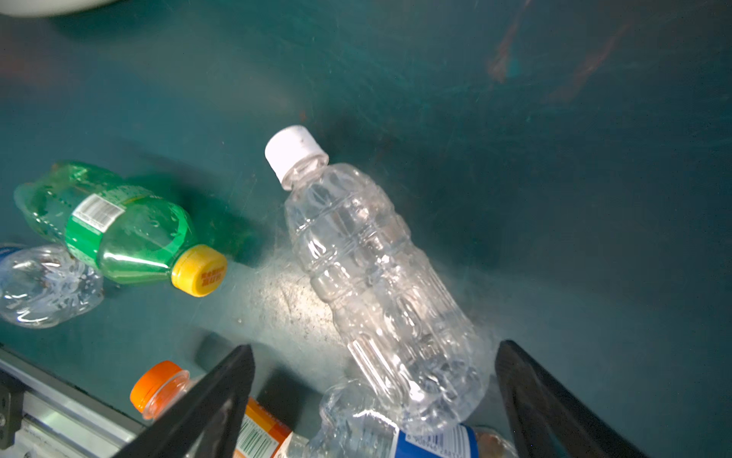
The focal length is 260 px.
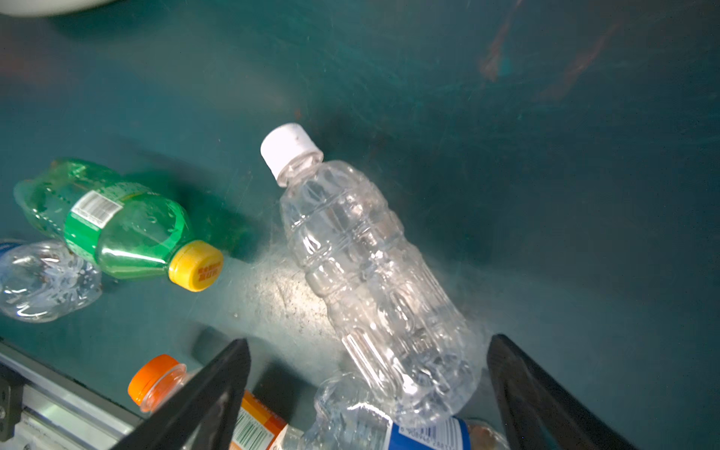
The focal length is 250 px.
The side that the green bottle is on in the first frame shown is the left.
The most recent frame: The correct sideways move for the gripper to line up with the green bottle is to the left.
